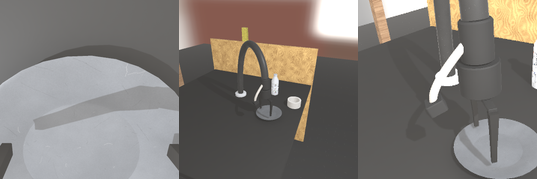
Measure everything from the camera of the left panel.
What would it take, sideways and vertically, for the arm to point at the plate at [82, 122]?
0.5 cm to the left; 0.9 cm up.
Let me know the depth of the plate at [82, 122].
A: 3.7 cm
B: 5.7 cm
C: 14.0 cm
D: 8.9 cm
C
